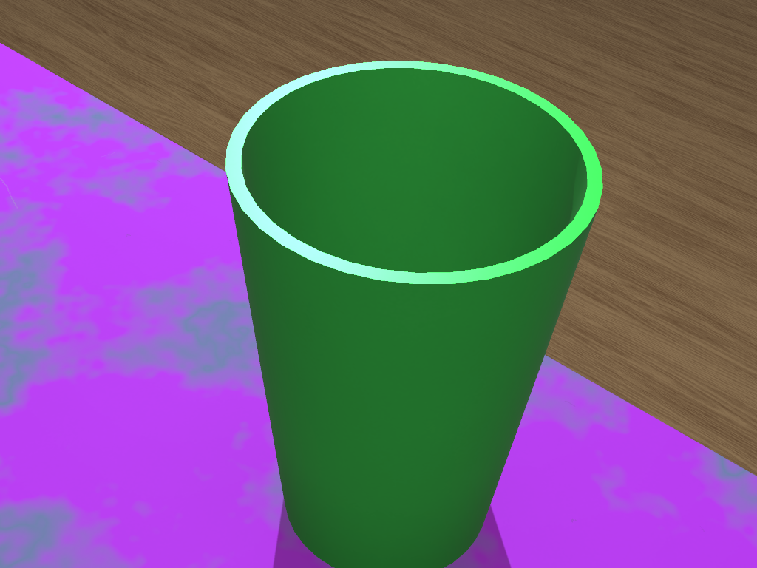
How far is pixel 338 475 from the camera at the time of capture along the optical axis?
25.3 cm

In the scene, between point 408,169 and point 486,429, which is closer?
point 486,429

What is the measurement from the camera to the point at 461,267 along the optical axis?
28.3cm

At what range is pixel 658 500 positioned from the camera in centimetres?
30.5

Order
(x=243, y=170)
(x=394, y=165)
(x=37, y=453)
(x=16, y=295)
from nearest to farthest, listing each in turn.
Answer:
(x=243, y=170), (x=394, y=165), (x=37, y=453), (x=16, y=295)

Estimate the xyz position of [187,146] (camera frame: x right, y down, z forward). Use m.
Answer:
(-0.284, -0.204, 1.744)

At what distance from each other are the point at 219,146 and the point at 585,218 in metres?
1.564

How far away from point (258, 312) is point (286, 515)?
7.8cm

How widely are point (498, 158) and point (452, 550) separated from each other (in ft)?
0.309

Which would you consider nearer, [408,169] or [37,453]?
[408,169]

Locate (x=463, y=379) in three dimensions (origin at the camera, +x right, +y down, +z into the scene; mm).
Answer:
(16, 18, 227)

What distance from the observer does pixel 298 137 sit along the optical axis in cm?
25.5

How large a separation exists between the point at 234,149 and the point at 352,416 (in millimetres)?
58

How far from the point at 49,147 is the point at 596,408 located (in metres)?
0.209

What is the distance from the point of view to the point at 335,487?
0.258 meters

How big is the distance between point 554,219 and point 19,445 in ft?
0.506

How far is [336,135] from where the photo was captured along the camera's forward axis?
0.860ft

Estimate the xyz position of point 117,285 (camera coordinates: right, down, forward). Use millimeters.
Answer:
(-79, 1, 356)

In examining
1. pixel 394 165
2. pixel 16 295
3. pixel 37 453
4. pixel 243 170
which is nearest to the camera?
pixel 243 170

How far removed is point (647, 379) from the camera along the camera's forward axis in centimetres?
143.0

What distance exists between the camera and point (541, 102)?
0.249 metres

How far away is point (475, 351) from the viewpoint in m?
0.221

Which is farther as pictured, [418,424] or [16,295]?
[16,295]
